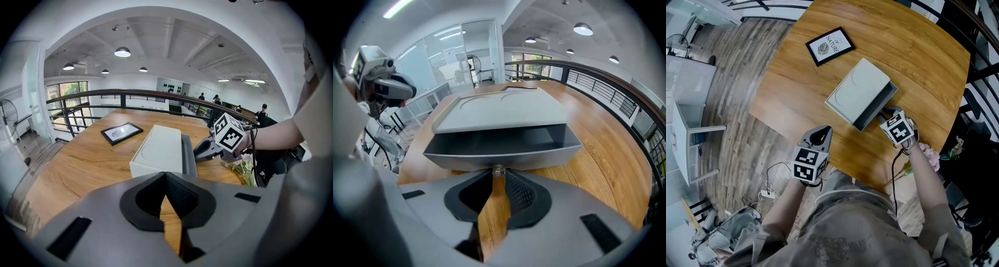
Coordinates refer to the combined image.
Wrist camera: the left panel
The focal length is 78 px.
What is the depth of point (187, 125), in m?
0.699
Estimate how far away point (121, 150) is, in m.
0.304
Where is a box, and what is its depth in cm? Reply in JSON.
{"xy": [156, 152], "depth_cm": 24.1}
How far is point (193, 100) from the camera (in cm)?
91.4
